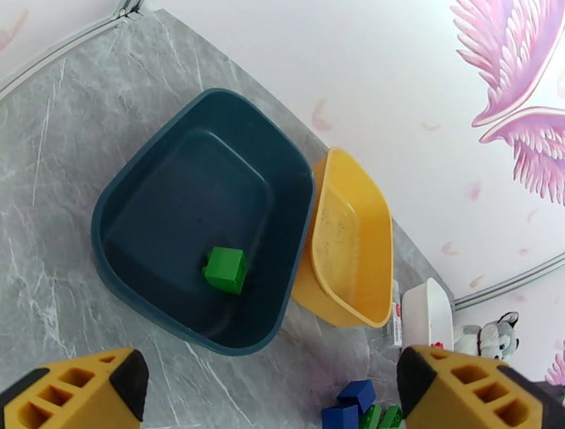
Comparing the green lego at <224, 272> with the yellow container at <344, 276>, which one lies closer to the fingertips of the gripper?
green lego
Which direction, right or left, would a robot push the yellow container at <344, 276> to get it to the dark teal container at <218, 179>?
left
On screen, must the dark teal container at <218, 179> move down or up to reach the green lego at <224, 272>?
down
